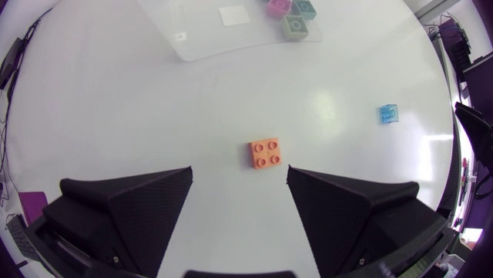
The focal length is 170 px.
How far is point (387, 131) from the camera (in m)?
0.236
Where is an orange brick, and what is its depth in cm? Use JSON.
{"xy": [265, 153], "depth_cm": 19.4}
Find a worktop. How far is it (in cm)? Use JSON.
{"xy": [115, 100], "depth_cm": 20.0}
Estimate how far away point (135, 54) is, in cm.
20.9
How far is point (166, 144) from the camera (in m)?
0.201
